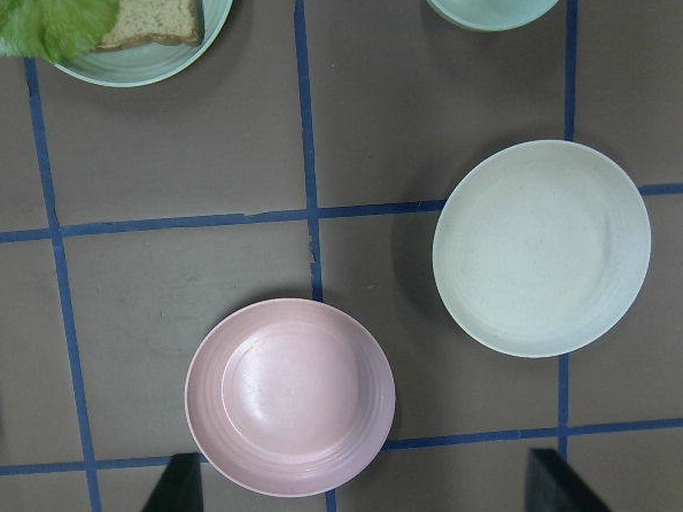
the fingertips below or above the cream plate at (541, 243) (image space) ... below
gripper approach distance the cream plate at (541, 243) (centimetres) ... 35.4
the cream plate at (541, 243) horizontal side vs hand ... right
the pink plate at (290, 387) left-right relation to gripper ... left
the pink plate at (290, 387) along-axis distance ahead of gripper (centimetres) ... 36.3
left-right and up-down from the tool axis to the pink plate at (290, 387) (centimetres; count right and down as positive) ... (-4.1, 9.7)
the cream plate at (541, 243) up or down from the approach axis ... up
